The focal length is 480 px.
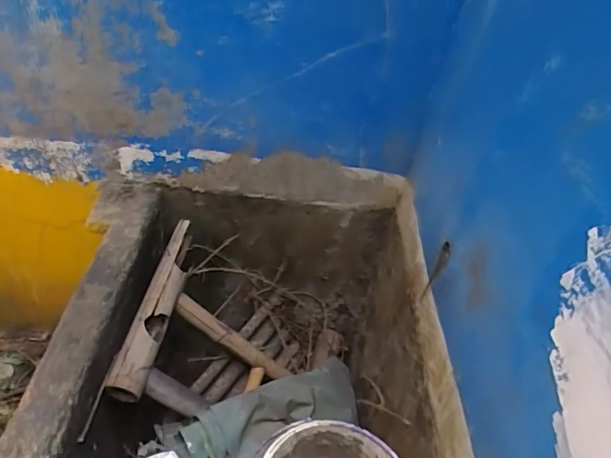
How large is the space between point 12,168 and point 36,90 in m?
0.24

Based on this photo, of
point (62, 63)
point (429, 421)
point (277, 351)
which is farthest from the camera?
point (277, 351)

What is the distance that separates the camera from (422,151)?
1.40 m

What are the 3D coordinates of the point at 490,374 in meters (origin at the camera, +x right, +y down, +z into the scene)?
(0.271, 0.218, 0.742)

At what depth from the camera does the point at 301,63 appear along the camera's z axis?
1.17 meters

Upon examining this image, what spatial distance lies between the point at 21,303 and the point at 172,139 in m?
0.68

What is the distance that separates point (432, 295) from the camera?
1.05 meters

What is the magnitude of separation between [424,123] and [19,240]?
1.13 m

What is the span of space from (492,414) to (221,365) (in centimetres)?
74.6

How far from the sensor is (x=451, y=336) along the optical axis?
0.92 metres

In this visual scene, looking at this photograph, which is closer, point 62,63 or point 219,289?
point 62,63

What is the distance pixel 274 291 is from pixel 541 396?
92.8 cm

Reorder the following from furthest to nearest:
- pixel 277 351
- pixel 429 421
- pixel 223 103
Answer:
pixel 277 351, pixel 223 103, pixel 429 421

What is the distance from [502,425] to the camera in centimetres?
68.8

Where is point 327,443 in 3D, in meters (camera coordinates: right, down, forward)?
(0.028, 0.292, 0.643)

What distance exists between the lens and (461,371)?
817 mm

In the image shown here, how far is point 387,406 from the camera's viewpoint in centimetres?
111.3

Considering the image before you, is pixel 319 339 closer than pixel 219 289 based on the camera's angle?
No

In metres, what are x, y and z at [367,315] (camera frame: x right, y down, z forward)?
(0.206, 0.302, 1.677)

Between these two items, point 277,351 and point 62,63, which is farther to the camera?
point 277,351

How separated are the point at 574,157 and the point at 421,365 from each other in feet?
1.75

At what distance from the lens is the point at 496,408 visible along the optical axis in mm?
713

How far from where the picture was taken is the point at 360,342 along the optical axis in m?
1.72
